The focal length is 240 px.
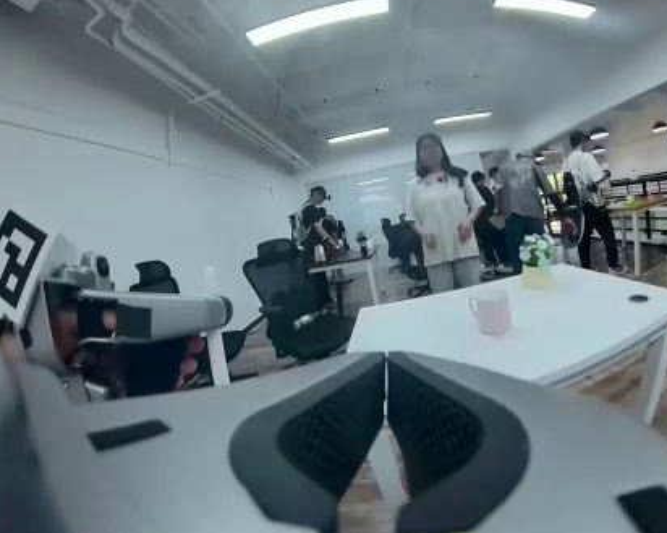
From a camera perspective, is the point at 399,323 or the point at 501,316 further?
the point at 399,323

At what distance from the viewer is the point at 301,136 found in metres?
5.131

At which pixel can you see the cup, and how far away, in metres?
(488, 308), 0.510 metres

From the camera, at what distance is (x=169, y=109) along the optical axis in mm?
2198

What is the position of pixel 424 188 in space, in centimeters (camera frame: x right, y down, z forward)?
(62.4, -53.3, 154.0)

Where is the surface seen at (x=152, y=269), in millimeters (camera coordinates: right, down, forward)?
(-1383, 58, 1729)

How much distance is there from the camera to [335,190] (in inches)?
204.27

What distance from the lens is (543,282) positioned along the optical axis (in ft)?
2.050

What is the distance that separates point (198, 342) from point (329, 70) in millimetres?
4463

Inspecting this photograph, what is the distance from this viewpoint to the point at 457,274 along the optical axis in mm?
1540

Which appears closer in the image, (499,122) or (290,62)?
(290,62)

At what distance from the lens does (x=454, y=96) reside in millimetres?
4261

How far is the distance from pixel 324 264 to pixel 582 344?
91.81 inches

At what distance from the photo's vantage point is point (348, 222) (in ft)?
17.048

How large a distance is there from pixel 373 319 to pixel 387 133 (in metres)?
5.202

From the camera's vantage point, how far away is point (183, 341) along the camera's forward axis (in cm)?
18.3

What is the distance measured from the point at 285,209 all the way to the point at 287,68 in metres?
2.670

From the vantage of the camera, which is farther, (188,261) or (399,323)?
(188,261)
